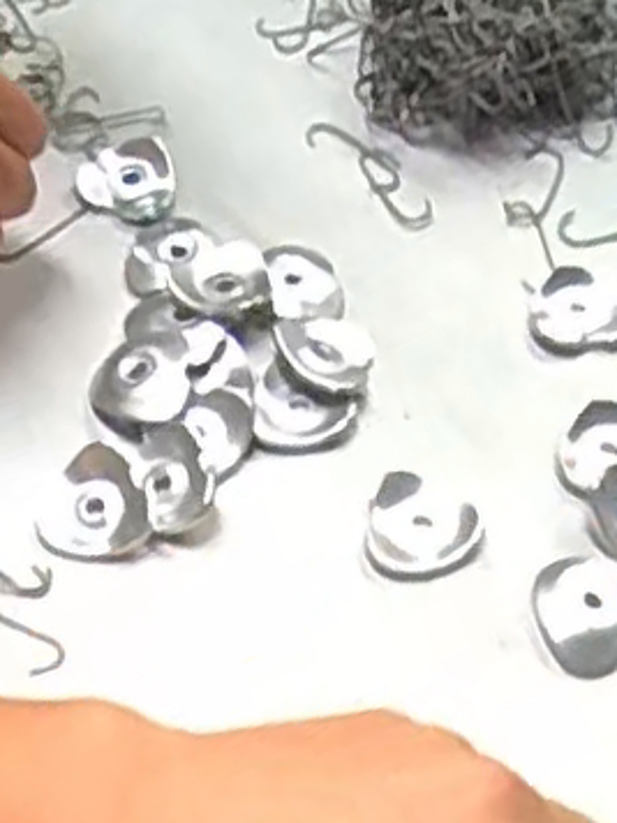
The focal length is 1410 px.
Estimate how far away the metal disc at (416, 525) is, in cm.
42.8
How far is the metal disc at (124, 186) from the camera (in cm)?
52.0
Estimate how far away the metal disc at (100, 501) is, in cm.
43.0
